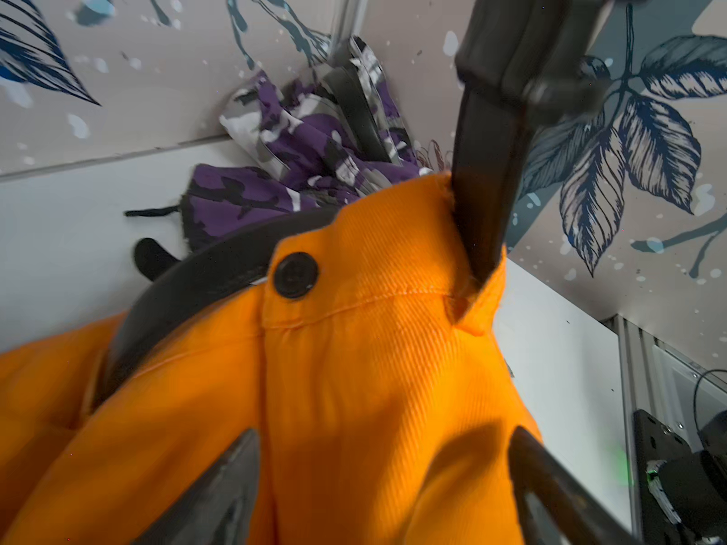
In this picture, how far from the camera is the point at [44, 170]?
39.1 centimeters
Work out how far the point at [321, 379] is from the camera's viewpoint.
10.2 centimeters
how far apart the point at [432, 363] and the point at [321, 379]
3.7 centimeters
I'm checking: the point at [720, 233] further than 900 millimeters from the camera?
No
